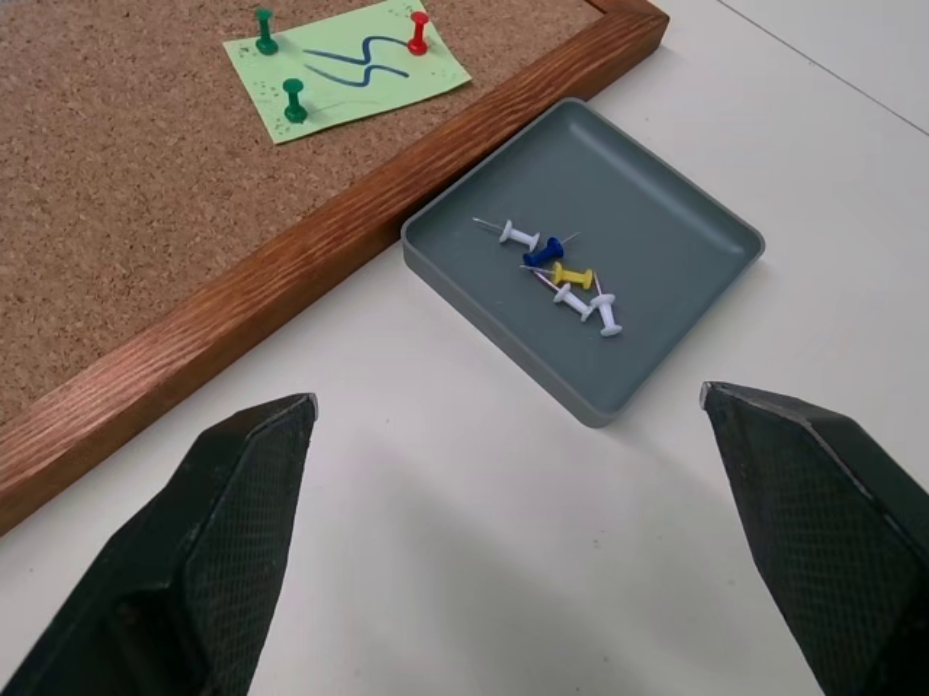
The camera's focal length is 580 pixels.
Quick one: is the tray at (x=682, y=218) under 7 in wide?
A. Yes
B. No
A. Yes
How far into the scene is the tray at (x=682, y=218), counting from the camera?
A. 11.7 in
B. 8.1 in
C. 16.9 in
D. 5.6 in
B. 8.1 in
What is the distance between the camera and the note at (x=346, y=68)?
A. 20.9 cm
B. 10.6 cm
A. 20.9 cm
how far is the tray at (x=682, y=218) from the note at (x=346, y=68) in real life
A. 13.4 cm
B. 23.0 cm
A. 13.4 cm
